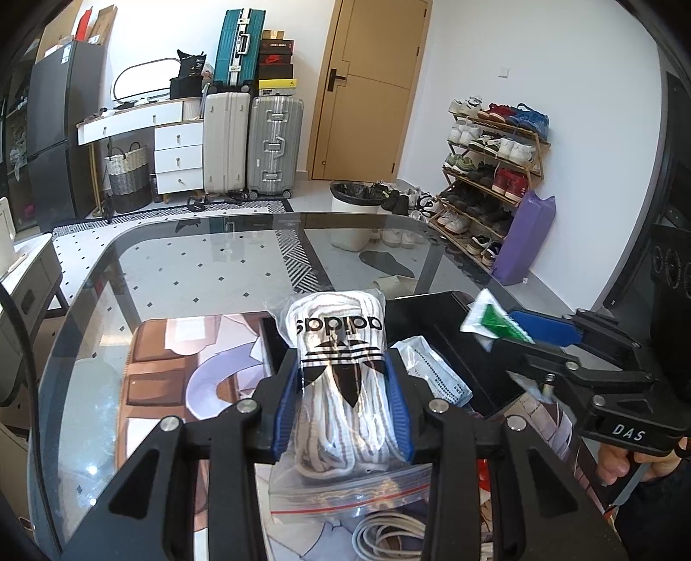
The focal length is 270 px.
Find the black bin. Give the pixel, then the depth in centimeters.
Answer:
(432, 315), 24.1 centimeters

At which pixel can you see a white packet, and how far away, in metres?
[436,376], 0.204 metres

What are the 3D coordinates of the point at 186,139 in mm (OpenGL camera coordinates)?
(-1004, 940, -1279)

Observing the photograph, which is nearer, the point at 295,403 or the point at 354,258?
the point at 295,403

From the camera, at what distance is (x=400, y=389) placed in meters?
0.088

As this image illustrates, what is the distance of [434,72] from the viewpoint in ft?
5.538

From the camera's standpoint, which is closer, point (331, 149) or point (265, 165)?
point (265, 165)

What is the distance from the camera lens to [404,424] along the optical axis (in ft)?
0.246

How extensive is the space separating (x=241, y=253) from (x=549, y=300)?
1626mm

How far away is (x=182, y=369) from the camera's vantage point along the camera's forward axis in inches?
7.81

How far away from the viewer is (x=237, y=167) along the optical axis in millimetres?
1530

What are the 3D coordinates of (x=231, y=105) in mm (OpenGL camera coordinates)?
(-695, 1123, -1245)

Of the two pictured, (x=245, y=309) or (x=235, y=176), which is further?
(x=235, y=176)

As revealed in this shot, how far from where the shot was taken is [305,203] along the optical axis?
5.751ft

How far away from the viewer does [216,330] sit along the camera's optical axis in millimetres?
243

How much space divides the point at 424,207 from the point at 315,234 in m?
1.675

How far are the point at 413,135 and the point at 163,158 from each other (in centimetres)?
213.9

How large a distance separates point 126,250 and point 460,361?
0.511 m

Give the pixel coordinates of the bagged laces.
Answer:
[341,371]

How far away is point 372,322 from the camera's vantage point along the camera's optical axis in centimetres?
12.2
